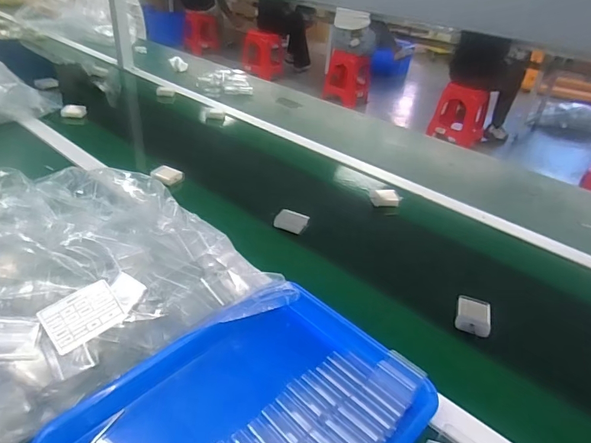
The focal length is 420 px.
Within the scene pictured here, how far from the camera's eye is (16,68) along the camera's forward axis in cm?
225.4

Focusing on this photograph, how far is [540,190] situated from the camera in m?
0.923

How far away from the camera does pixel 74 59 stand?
1.817 m

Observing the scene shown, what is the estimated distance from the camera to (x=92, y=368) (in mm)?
426

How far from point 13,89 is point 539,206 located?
3.956 feet

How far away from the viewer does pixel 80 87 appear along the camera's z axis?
7.588 feet

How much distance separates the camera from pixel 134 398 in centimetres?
43.5

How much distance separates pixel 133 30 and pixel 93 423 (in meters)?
1.682

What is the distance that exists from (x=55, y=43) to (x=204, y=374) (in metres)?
1.749

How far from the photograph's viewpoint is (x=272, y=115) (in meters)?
1.269

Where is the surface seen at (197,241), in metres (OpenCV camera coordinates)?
(-0.126, 0.025, 0.536)

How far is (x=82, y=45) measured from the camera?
1687 mm

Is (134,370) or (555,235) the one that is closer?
(134,370)

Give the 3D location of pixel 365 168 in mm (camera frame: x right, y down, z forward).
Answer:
(158, -121, 945)

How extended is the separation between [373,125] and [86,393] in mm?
985

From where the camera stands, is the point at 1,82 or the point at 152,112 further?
the point at 152,112

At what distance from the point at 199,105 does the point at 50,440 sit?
1.024m

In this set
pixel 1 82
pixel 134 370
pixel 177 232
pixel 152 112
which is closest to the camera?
pixel 134 370

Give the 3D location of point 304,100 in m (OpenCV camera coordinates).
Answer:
(0.026, -0.375, 1.284)

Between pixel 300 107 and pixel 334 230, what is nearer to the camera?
pixel 334 230

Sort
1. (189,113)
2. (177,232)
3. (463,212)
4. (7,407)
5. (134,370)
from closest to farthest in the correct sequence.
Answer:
1. (7,407)
2. (134,370)
3. (177,232)
4. (463,212)
5. (189,113)

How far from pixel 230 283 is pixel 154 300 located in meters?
0.102

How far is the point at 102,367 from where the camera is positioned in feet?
1.416
